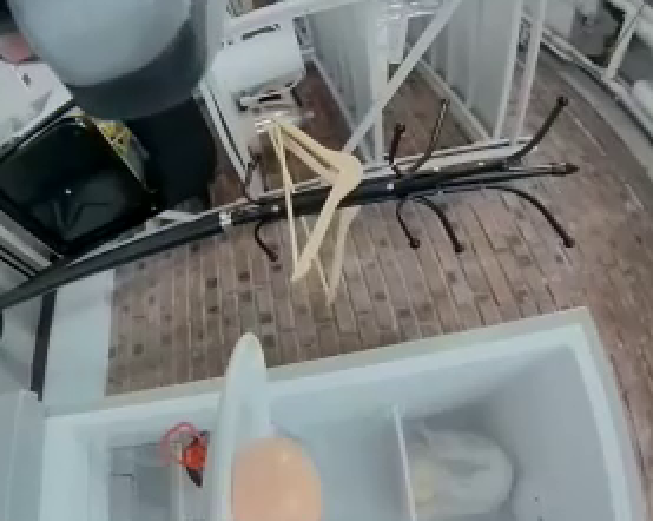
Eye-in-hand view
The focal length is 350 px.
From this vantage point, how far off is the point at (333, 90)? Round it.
166 cm
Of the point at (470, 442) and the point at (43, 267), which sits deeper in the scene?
the point at (43, 267)
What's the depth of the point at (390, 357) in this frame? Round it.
44 cm
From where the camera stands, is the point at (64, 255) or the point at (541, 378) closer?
the point at (541, 378)
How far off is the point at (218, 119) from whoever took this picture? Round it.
105 cm
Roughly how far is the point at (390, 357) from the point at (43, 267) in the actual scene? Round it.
135 cm
